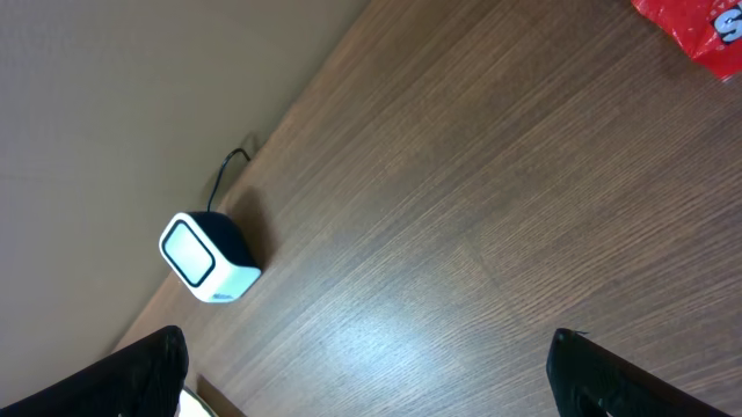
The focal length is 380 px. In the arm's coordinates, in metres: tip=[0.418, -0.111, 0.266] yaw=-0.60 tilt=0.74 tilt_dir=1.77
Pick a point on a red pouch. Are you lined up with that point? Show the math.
Red pouch: at (702, 22)
Spot straight below the gripper: (543, 265)
Gap right in the image ≈ 0.107 m
Gap up in the image ≈ 0.175 m
Image right, in the arm's axes = (cos(yaw), sin(yaw)) = (cos(-0.60), sin(-0.60)) = (0.825, -0.565)
Image up, in the arm's axes = (-sin(yaw), cos(yaw)) = (0.565, 0.825)
Move = gap right × image right + gap up × image up = 0.107 × (0.825, -0.565) + 0.175 × (0.565, 0.825) = (0.187, 0.084) m
Target = tip + move = (0.418, -0.111) + (0.187, 0.084) = (0.605, -0.027) m
Distance to move = √(0.187² + 0.084²) = 0.205 m
Lined up (within 0.02 m)? 0.205 ≥ 0.02, so no
